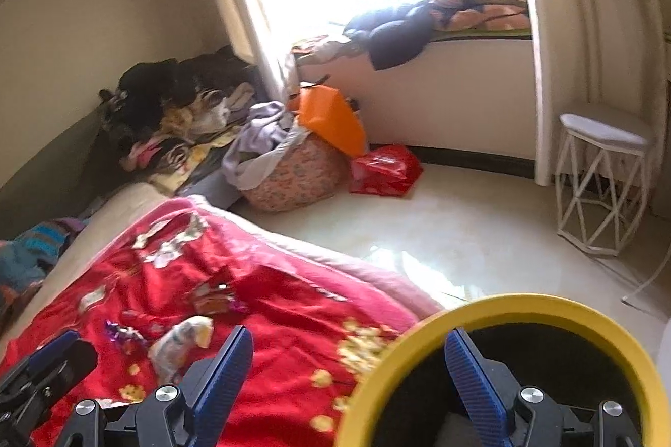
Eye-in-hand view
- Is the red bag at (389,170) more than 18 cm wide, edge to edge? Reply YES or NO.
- YES.
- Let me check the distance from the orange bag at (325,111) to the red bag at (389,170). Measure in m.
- Approximately 0.43 m.
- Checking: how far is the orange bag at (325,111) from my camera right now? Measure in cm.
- Around 138 cm.
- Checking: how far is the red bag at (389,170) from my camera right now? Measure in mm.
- 1423 mm or so.
